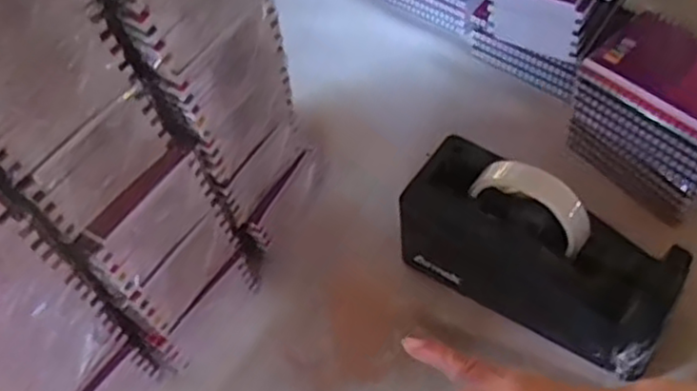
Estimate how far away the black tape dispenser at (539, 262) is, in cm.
52.2
